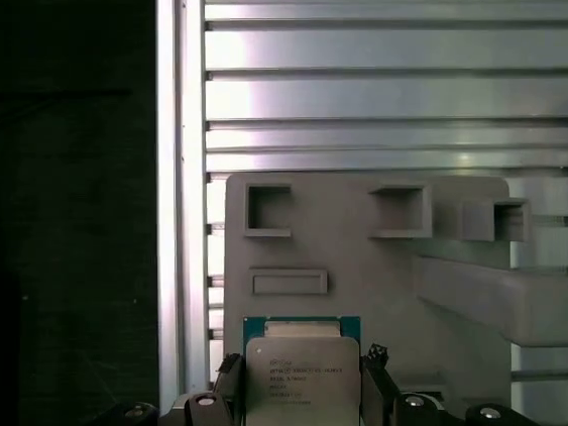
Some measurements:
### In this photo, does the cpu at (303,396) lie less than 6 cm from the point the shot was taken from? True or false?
False

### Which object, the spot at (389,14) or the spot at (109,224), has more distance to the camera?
It would be the spot at (109,224).

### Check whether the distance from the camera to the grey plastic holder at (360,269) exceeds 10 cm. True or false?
True

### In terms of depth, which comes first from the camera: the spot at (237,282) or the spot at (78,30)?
It's the spot at (237,282).

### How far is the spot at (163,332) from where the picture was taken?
Close to 30.0 cm.

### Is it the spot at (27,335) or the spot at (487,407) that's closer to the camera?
It looks like the spot at (487,407) is nearer.

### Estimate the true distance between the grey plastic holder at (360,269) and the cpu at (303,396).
It's about 16.4 cm.

